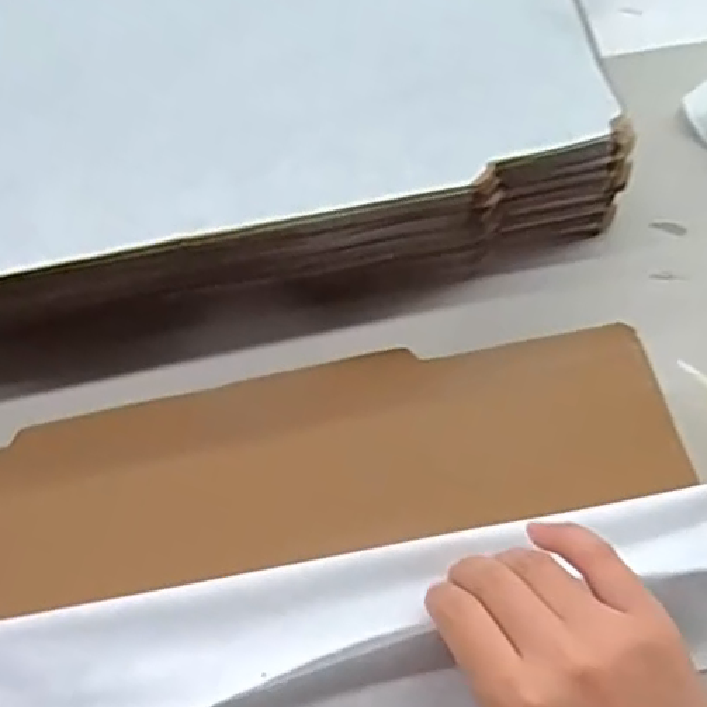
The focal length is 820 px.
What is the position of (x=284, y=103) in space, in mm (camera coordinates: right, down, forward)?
(-34, -115, 421)

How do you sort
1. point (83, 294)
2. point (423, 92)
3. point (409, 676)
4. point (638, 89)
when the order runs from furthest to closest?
point (638, 89), point (423, 92), point (83, 294), point (409, 676)

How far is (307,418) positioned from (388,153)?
0.424 feet

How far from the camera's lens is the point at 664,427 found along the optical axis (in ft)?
1.321

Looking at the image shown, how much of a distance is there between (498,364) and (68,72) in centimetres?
24.9

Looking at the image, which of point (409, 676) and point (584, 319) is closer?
point (409, 676)

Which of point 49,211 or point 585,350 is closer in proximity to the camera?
point 49,211

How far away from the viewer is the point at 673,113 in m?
0.483

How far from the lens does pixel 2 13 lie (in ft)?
1.427

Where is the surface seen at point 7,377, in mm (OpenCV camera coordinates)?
(-182, 15, 429)

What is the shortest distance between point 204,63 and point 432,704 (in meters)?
0.320

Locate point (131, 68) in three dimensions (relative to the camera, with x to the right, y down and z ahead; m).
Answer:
(-0.107, -0.131, 0.420)

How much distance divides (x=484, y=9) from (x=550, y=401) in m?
0.194

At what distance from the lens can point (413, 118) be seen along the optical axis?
0.417 m

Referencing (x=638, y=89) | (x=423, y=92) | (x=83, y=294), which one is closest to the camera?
(x=83, y=294)

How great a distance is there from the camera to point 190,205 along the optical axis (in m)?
0.388

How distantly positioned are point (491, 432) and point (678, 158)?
0.601 ft

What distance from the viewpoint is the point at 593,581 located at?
0.294 metres

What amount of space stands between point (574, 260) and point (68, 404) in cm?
27.2

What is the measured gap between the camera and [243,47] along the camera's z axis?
43.5cm

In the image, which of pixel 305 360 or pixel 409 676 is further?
pixel 305 360

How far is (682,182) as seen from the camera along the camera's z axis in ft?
1.532

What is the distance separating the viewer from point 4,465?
38.9 cm
